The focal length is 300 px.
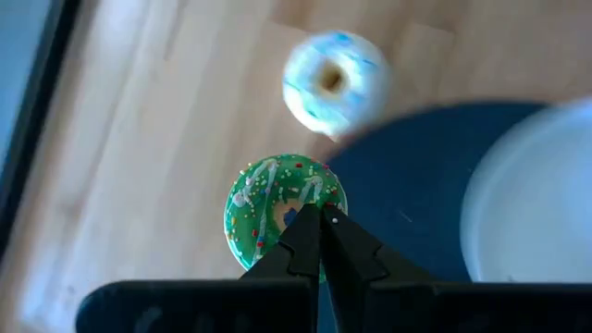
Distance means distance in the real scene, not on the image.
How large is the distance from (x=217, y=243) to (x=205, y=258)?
0.021 meters

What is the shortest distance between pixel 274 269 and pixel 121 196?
33.0 centimetres

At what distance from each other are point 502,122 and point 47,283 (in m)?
0.508

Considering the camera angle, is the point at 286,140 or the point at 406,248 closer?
the point at 406,248

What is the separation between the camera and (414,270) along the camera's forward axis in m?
0.063

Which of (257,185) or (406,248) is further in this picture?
(406,248)

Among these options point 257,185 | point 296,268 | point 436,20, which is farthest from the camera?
point 436,20

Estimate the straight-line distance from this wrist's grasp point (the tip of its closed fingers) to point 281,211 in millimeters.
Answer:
17

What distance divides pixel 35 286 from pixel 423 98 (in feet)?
1.583

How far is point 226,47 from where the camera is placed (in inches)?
11.84

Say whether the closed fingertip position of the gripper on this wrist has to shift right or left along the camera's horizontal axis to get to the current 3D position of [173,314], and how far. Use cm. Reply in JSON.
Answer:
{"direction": "left", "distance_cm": 2.5}

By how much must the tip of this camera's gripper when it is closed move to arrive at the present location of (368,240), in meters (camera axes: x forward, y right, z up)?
(-0.033, 0.008, 0.001)

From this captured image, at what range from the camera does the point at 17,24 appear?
367 mm

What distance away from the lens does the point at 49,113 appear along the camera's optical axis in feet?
1.183

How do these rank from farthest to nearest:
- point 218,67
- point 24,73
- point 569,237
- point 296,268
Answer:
1. point 24,73
2. point 218,67
3. point 569,237
4. point 296,268

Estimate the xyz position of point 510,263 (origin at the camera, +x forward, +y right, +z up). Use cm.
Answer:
(22.4, 16.0, -7.1)

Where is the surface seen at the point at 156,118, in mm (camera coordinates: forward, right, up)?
(320, -152, 55)

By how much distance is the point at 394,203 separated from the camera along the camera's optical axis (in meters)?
0.253

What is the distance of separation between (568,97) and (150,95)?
0.379m

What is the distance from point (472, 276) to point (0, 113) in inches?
21.27

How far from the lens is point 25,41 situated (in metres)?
0.357

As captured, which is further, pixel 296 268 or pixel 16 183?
pixel 16 183

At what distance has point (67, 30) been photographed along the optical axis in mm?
352

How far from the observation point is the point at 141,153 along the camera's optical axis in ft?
1.066

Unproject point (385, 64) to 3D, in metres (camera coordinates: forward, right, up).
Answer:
(0.241, 0.070, 0.085)

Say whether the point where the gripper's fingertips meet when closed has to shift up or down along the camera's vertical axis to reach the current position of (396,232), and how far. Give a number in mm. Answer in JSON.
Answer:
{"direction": "down", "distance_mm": 34}

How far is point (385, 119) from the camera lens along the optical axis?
259 millimetres
